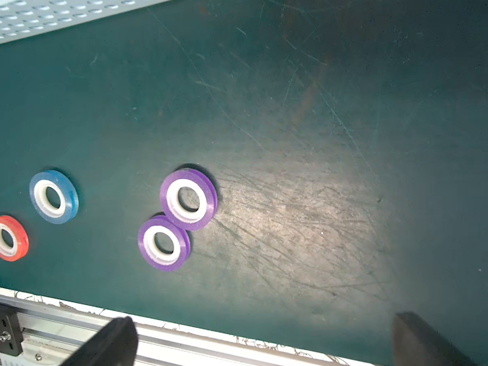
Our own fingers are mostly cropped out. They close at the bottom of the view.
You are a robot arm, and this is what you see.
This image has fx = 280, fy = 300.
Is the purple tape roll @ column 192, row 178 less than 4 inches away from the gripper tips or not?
no
